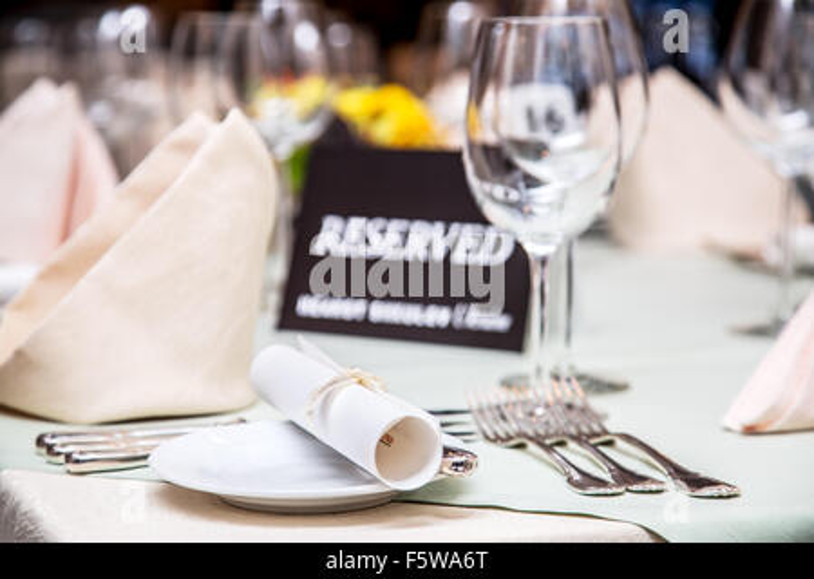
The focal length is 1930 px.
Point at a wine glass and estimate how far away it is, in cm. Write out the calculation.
Pixel: (543, 140)
Endpoints: (536, 386), (543, 20)
Span in pixels = √((543 - 536)² + (386 - 20)²) = 366 px
Actual span ≈ 22.2 cm
Distance = focal length × actual span / span in pixels = 1930 × 22.2 / 366 = 117.1 cm
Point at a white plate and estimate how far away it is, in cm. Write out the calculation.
Pixel: (268, 469)
Endpoints: (154, 451), (395, 491)
Span in pixels = √((395 - 154)² + (491 - 451)²) = 244 px
Actual span ≈ 12.6 cm
Distance = focal length × actual span / span in pixels = 1930 × 12.6 / 244 = 99.7 cm
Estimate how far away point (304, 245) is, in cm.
146.6
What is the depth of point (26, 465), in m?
1.08
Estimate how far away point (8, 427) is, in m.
1.16
